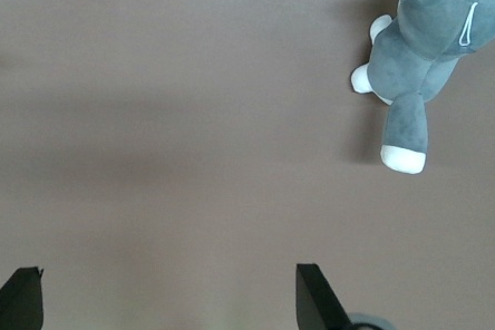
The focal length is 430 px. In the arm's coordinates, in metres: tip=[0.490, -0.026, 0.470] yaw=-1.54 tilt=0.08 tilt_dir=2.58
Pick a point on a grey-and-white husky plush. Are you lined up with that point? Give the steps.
Grey-and-white husky plush: pixel (458, 1)
Going straight down, the gripper lands at: (201, 97)
Error right in the image ≈ 0.278 m
Error up in the image ≈ 0.121 m
Image right, in the arm's axes = (cos(yaw), sin(yaw)) = (cos(-1.54), sin(-1.54)) = (0.031, -1.000)
Image up, in the arm's axes = (-sin(yaw), cos(yaw)) = (1.000, 0.031)
Move = error right · image right + error up · image up = 0.278 · (0.031, -1.000) + 0.121 · (1.000, 0.031) = (0.130, -0.274) m
New position = tip + move = (0.490, -0.026) + (0.130, -0.274) = (0.620, -0.300) m
Distance to move = √(0.130² + (-0.274)²) = 0.303 m
Lined up (within 0.02 m)? 0.303 ≥ 0.02, so no
